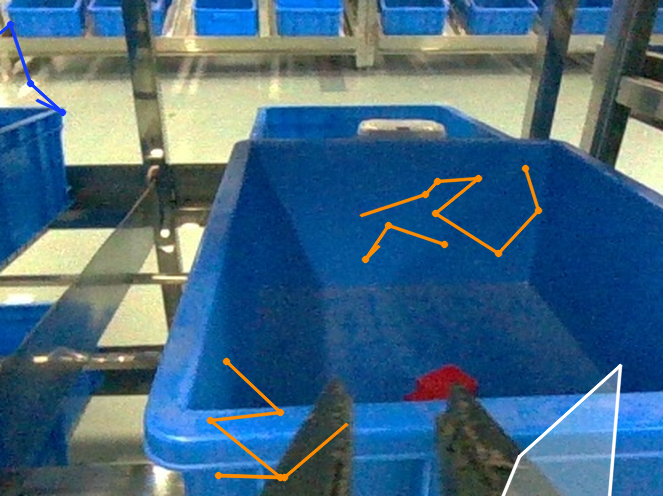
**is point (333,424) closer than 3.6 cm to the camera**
no

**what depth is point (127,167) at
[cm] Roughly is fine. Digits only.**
109

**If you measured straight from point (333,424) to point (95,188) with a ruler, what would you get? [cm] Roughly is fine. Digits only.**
110

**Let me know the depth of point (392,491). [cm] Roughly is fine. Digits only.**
25

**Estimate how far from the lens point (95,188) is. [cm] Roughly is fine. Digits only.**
109

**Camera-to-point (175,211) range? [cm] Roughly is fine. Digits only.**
110

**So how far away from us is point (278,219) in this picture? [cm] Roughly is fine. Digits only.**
69

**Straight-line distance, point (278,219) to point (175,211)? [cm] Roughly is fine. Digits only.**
46

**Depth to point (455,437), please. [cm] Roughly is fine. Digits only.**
9

